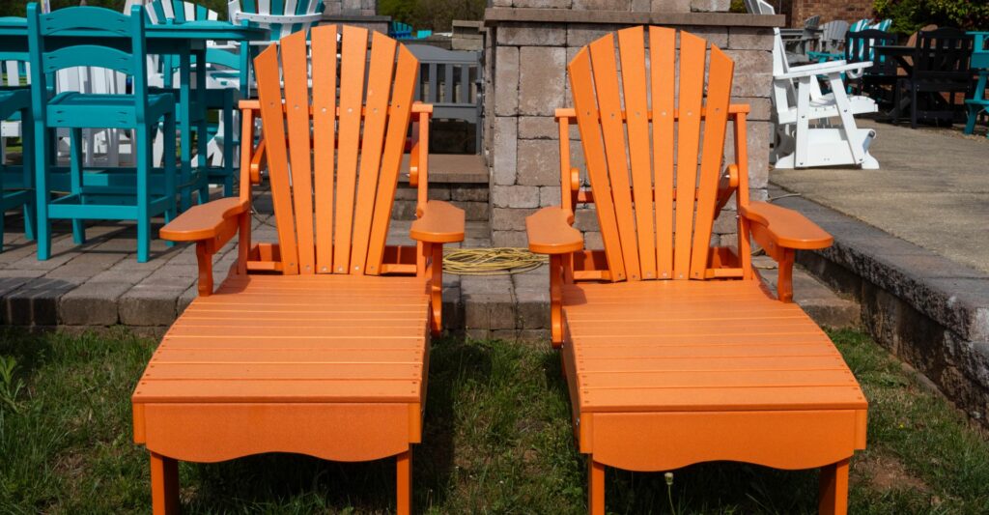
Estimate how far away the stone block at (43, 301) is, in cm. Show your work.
Edges: (0, 324), (77, 285)
Physical span: about 32.1 cm
Span in pixels = sqrt((77 - 0)^2 + (324 - 285)^2) = 86 px
Focal length: about 1050 px
Distance = focal length * physical span / span in pixels = 1050 * 32.1 / 86 = 391.9 cm
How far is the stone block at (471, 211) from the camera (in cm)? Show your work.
Edges: (455, 204), (488, 204)
Physical span: about 18.4 cm
Span in pixels = 488 - 455 = 33 px
Distance = focal length * physical span / span in pixels = 1050 * 18.4 / 33 = 585.5 cm
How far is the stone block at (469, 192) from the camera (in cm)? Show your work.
Edges: (451, 192), (489, 192)
Physical span: about 20.6 cm
Span in pixels = 489 - 451 = 38 px
Distance = focal length * physical span / span in pixels = 1050 * 20.6 / 38 = 569.2 cm
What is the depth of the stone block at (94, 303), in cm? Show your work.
Edges: (60, 320), (130, 285)
Physical span: about 29.1 cm
Span in pixels = sqrt((130 - 60)^2 + (320 - 285)^2) = 78 px
Distance = focal length * physical span / span in pixels = 1050 * 29.1 / 78 = 391.7 cm
